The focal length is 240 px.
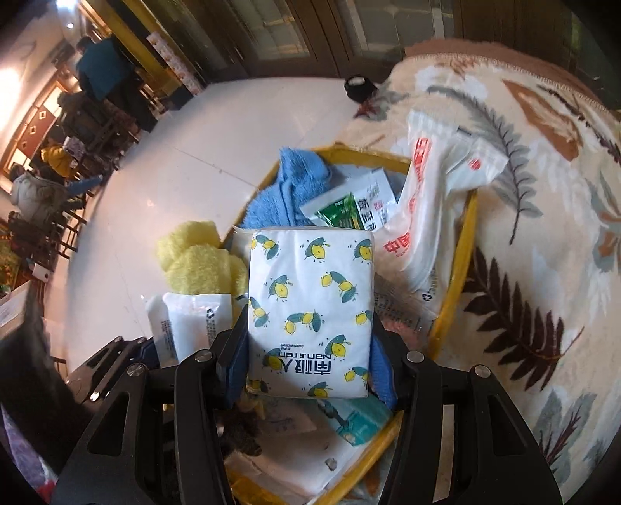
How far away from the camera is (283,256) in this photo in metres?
0.102

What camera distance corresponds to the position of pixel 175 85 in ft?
5.441

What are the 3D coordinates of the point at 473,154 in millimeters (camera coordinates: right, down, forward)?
(106, -65, 117)

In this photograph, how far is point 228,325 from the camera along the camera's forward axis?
0.477 ft

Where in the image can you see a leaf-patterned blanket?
(543, 233)

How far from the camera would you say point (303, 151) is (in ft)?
0.665

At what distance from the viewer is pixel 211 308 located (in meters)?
0.141

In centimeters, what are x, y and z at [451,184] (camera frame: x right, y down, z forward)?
(8.9, -4.4, 12.6)

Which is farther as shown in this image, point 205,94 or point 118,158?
point 118,158

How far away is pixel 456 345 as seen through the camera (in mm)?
146

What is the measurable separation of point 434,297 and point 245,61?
6.378 ft

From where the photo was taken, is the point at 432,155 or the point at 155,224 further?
the point at 155,224

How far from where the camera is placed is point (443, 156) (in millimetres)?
118

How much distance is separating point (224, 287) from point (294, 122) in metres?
1.047

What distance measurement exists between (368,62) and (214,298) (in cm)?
123.7

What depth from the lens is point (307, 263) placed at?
10.0 cm

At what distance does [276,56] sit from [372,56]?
677 millimetres

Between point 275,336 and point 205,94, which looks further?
point 205,94
